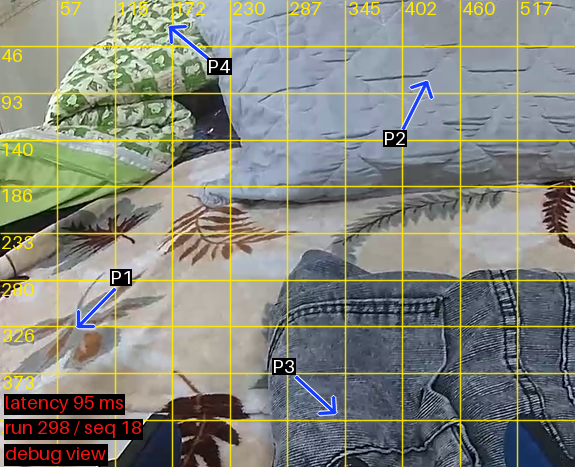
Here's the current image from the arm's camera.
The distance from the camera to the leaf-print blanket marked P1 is 33cm.
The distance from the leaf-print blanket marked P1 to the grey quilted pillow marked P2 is 46cm.
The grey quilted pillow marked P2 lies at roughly 45cm from the camera.
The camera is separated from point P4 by 63cm.
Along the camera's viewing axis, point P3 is 17cm out.
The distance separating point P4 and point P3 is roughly 69cm.
